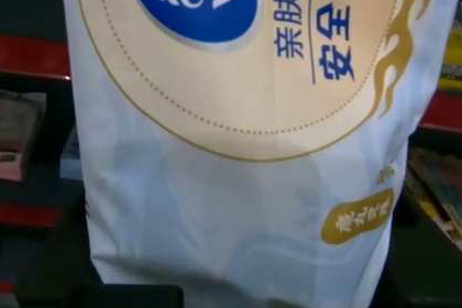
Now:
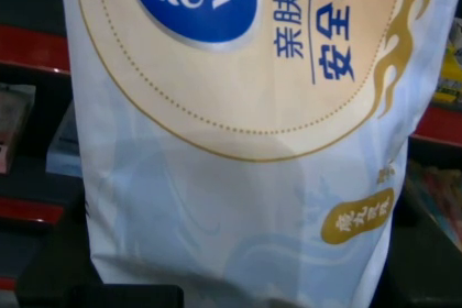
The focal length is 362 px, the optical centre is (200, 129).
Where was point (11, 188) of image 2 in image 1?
[27, 195]
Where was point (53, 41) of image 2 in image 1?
[59, 48]
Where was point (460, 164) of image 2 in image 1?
out of view
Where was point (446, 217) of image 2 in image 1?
out of view
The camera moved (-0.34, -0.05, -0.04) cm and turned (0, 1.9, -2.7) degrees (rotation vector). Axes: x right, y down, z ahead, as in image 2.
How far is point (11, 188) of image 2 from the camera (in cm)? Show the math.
In image 1: (27, 195)
Lens distortion: small
With the camera's turn undone = (27, 195) rotated by (0, -1.9, 2.7) degrees = (9, 187)
Shift in x = 9 - 11 = -2 px, too small to triangulate
Depth ≈ 67.9 cm
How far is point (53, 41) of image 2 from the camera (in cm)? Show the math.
In image 1: (59, 48)
Lens distortion: small
With the camera's turn undone = (59, 48) rotated by (0, -1.9, 2.7) degrees = (49, 40)
Shift in x = 49 - 53 = -4 px, too small to triangulate
Depth ≈ 35.4 cm
